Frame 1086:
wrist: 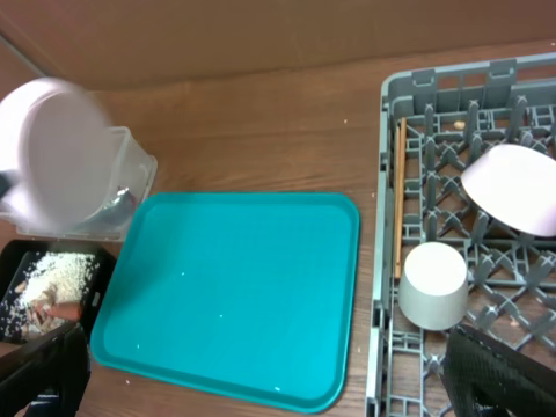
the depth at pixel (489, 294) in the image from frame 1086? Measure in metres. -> 0.453 meters
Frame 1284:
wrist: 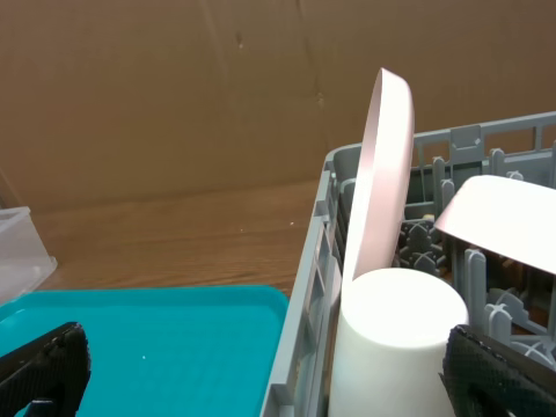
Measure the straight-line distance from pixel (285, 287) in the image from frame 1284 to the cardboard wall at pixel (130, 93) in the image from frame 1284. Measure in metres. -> 0.479 meters
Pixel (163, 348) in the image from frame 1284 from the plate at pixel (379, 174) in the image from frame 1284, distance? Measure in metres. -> 0.276 meters
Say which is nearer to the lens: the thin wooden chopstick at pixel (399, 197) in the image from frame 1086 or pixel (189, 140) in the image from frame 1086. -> The thin wooden chopstick at pixel (399, 197) in the image from frame 1086
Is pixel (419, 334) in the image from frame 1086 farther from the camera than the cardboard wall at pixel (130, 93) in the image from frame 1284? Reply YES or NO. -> NO
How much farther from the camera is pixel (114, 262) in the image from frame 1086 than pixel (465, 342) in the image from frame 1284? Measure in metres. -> 0.583 meters
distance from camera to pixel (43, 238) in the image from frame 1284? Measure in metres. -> 0.720 meters
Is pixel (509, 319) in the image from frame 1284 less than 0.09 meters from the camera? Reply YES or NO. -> NO
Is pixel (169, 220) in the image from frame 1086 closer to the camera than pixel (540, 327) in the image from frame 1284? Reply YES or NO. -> NO
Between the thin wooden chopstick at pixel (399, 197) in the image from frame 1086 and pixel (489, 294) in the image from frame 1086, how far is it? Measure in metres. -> 0.163 meters
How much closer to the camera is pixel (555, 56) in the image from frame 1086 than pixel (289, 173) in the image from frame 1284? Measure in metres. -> 0.189 meters
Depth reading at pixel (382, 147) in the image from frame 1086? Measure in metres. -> 0.487 meters
